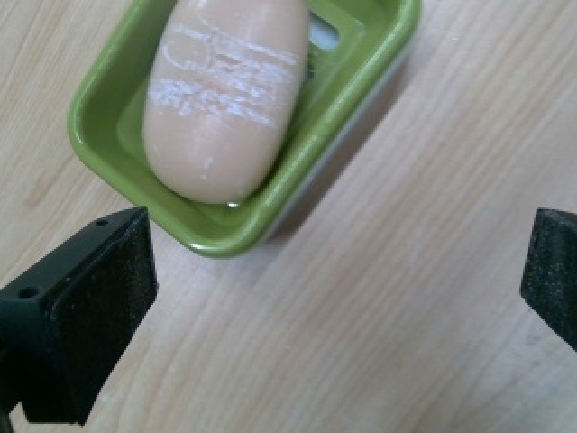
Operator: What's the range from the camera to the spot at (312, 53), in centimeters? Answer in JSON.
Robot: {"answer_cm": 16.3}
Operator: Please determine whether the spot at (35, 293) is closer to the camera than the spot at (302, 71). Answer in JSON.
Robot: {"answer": true}
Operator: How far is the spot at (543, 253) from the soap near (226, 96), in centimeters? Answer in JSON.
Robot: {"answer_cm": 11.0}
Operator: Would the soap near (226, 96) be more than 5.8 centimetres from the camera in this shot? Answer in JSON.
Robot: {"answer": true}
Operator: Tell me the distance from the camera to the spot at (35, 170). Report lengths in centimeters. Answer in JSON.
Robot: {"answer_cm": 19.8}
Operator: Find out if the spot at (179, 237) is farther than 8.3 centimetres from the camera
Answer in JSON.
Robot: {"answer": true}
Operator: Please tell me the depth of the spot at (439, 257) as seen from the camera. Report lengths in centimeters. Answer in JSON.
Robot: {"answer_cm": 16.5}
